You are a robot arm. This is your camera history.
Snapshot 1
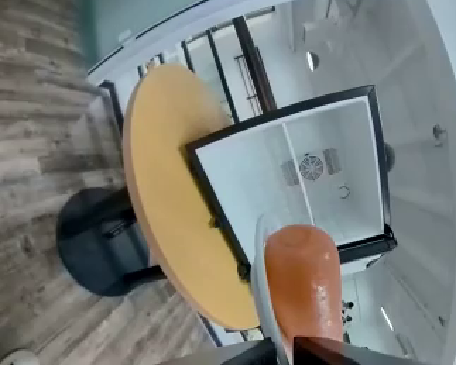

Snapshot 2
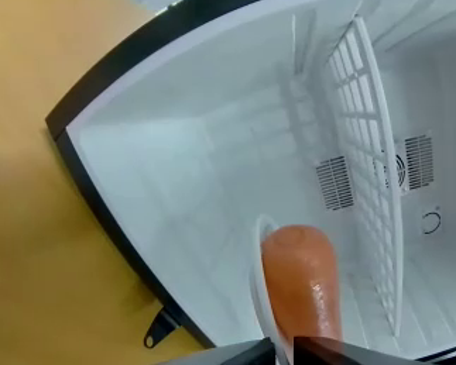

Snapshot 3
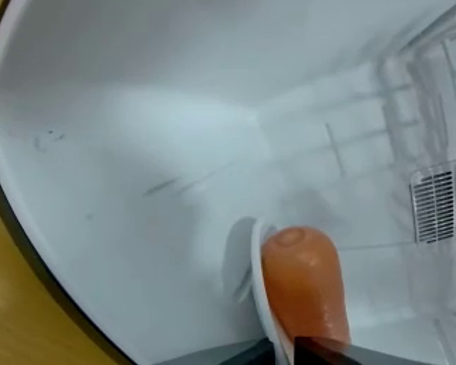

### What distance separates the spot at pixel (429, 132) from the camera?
Approximately 15.8 cm.

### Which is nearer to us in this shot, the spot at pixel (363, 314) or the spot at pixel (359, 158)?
The spot at pixel (359, 158).

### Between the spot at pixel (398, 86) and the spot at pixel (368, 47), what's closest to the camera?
The spot at pixel (368, 47).

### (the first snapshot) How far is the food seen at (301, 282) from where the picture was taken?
Approximately 10.3 cm.

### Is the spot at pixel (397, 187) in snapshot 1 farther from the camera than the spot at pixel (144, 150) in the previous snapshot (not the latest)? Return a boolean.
True

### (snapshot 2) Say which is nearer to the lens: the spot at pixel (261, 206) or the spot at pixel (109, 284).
The spot at pixel (109, 284).

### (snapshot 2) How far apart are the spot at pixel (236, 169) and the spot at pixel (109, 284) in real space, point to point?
Approximately 24.0 cm.

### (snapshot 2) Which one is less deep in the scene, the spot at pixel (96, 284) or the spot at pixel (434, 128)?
The spot at pixel (96, 284).

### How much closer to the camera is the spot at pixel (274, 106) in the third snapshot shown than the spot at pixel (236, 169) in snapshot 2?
14.0 cm.

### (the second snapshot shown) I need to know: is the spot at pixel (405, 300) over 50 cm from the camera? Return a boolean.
False

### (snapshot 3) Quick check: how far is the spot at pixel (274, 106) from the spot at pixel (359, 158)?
Approximately 10.1 cm.

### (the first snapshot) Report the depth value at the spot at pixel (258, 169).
Approximately 74.0 cm.

